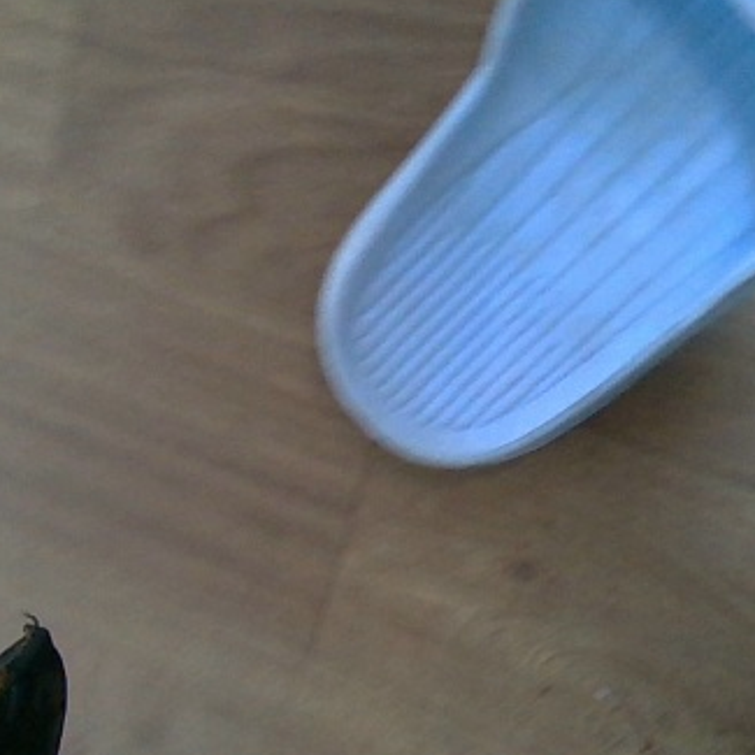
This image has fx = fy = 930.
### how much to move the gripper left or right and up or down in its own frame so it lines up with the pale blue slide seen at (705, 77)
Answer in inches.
Right 3.1 in, up 1.6 in.

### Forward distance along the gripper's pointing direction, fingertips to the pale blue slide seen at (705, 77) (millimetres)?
163 mm.

